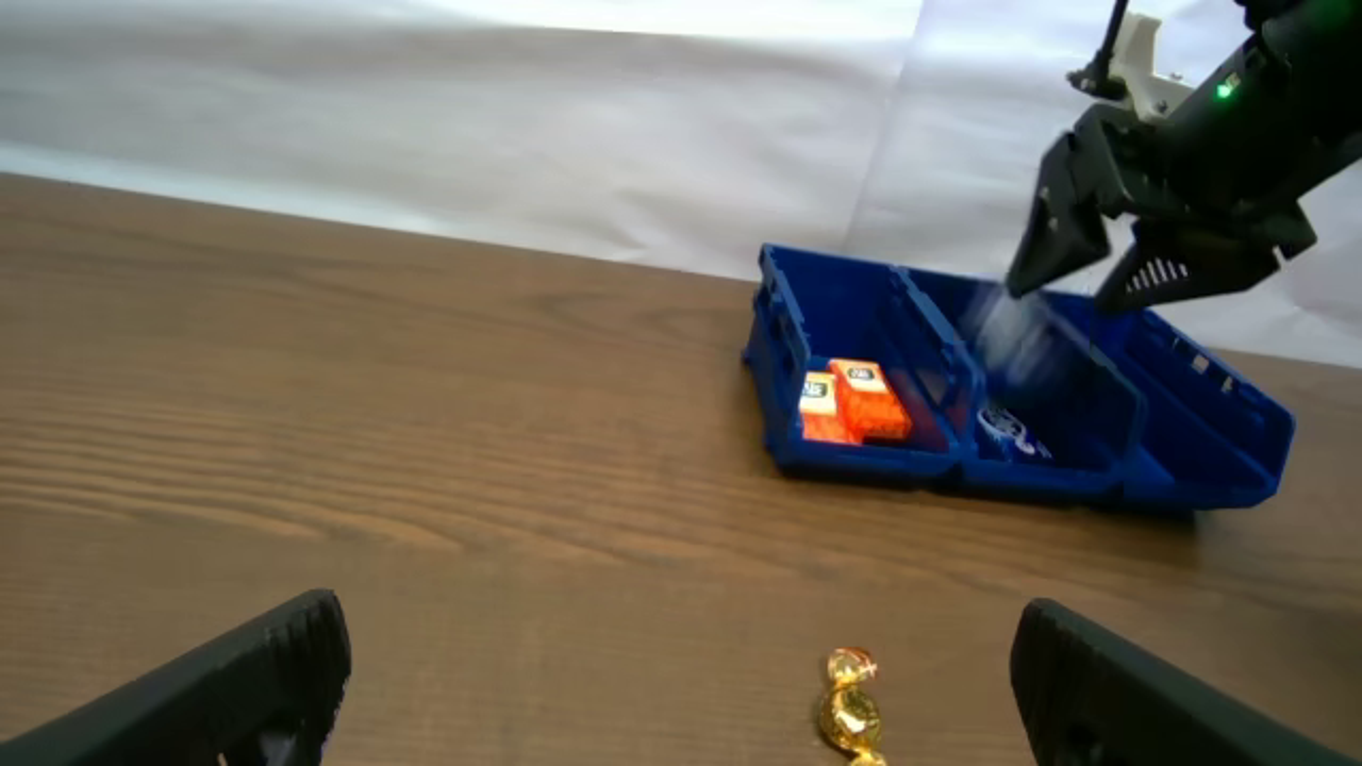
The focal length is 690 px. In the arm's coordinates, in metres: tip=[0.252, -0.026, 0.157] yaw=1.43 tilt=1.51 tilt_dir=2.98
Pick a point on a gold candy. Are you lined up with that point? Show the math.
Gold candy: at (848, 711)
Going straight down, the gripper lands: below the picture
Error right in the picture ≈ 0.092 m
Error up in the picture ≈ 0.100 m
Picture right, in the arm's axes = (cos(yaw), sin(yaw)) = (cos(1.43), sin(1.43)) = (0.140, 0.990)
Picture up, in the arm's axes = (-sin(yaw), cos(yaw)) = (-0.990, 0.140)
Move = error right × picture right + error up × picture up = 0.092 × (0.140, 0.990) + 0.100 × (-0.990, 0.140) = (-0.086, 0.105) m
Target = tip + move = (0.252, -0.026) + (-0.086, 0.105) = (0.166, 0.079) m
Length of the move = √((-0.086)² + 0.105²) = 0.136 m
Lined up (within 0.02 m)? 0.136 ≥ 0.02, so no
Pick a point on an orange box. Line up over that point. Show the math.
Orange box: at (873, 413)
Going straight down, the gripper lands: below the picture
Error right in the picture ≈ 0.127 m
Error up in the picture ≈ 0.275 m
Picture right, in the arm's axes = (cos(yaw), sin(yaw)) = (cos(1.43), sin(1.43)) = (0.140, 0.990)
Picture up, in the arm's axes = (-sin(yaw), cos(yaw)) = (-0.990, 0.140)
Move = error right × picture right + error up × picture up = 0.127 × (0.140, 0.990) + 0.275 × (-0.990, 0.140) = (-0.254, 0.164) m
Target = tip + move = (0.252, -0.026) + (-0.254, 0.164) = (-0.002, 0.138) m
Length of the move = √((-0.254)² + 0.164²) = 0.302 m
Lined up to begin with (within 0.02 m)? 0.302 ≥ 0.02, so no
